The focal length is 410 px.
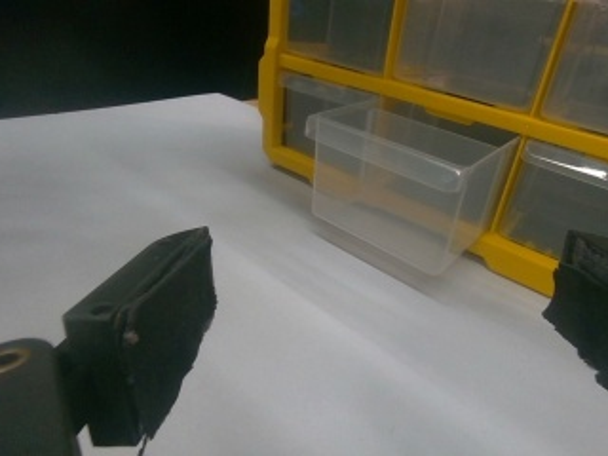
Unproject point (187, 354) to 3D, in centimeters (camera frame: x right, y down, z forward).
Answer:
(-2.2, 2.5, 8.2)

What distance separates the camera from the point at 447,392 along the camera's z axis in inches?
8.65

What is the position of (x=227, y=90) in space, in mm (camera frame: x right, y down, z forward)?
(-140, -255, 778)

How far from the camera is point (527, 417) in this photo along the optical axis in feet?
0.680

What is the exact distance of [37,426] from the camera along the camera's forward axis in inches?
1.99

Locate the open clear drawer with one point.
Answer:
(405, 194)

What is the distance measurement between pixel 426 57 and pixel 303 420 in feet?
0.886

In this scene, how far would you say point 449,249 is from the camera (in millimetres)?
263

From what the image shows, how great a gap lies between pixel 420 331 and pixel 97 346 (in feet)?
0.745

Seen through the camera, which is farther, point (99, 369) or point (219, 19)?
point (219, 19)

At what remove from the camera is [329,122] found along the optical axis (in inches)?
10.89

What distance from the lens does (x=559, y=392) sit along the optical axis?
8.70 inches

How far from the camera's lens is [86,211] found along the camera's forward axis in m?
0.359

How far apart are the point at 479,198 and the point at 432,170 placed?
0.057m

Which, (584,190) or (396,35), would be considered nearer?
(584,190)

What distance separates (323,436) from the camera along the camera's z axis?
19.6cm

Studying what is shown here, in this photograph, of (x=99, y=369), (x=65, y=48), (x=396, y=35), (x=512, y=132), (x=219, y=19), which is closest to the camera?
(x=99, y=369)

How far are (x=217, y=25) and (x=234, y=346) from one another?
0.625 metres
